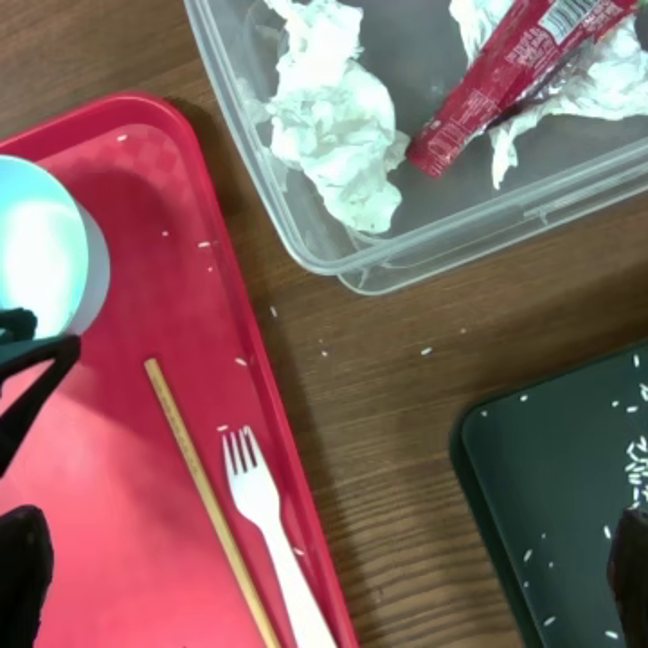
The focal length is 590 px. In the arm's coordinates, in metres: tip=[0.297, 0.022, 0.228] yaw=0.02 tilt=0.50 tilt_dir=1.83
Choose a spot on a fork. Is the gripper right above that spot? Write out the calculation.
Fork: pixel (249, 476)
Where the gripper would land: (385, 406)
Offset right in the picture ≈ -0.077 m
Offset up in the picture ≈ -0.039 m
Picture right, in the arm's axes = (cos(yaw), sin(yaw)) = (cos(0.02), sin(0.02)) = (1.000, 0.020)
Picture up, in the arm's axes = (-sin(yaw), cos(yaw)) = (-0.020, 1.000)
Move = offset right * picture right + offset up * picture up = -0.077 * (1.000, 0.020) + (-0.039) * (-0.020, 1.000) = (-0.076, -0.041) m
Goal = tip + move = (0.297, 0.022) + (-0.076, -0.041) = (0.221, -0.019) m
Distance to move = sqrt((-0.076)^2 + (-0.041)^2) = 0.086 m
Lined up (within 0.02 m)? 0.086 >= 0.02, so no
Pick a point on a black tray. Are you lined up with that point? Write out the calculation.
Black tray: pixel (540, 459)
Where the gripper would land: (385, 406)
Offset right in the picture ≈ 0.083 m
Offset up in the picture ≈ -0.027 m
Picture right, in the arm's axes = (cos(yaw), sin(yaw)) = (cos(0.02), sin(0.02)) = (1.000, 0.020)
Picture up, in the arm's axes = (-sin(yaw), cos(yaw)) = (-0.020, 1.000)
Move = offset right * picture right + offset up * picture up = 0.083 * (1.000, 0.020) + (-0.027) * (-0.020, 1.000) = (0.084, -0.025) m
Goal = tip + move = (0.297, 0.022) + (0.084, -0.025) = (0.381, -0.003) m
Distance to move = sqrt(0.084^2 + (-0.025)^2) = 0.088 m
Lined up (within 0.02 m)? 0.088 >= 0.02, so no
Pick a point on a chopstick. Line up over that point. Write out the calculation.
Chopstick: pixel (152, 362)
Where the gripper would land: (385, 406)
Offset right in the picture ≈ -0.139 m
Offset up in the picture ≈ 0.024 m
Picture right, in the arm's axes = (cos(yaw), sin(yaw)) = (cos(0.02), sin(0.02)) = (1.000, 0.020)
Picture up, in the arm's axes = (-sin(yaw), cos(yaw)) = (-0.020, 1.000)
Move = offset right * picture right + offset up * picture up = -0.139 * (1.000, 0.020) + 0.024 * (-0.020, 1.000) = (-0.139, 0.021) m
Goal = tip + move = (0.297, 0.022) + (-0.139, 0.021) = (0.158, 0.043) m
Distance to move = sqrt((-0.139)^2 + 0.021^2) = 0.141 m
Lined up before moving (within 0.02 m)? 0.141 >= 0.02, so no
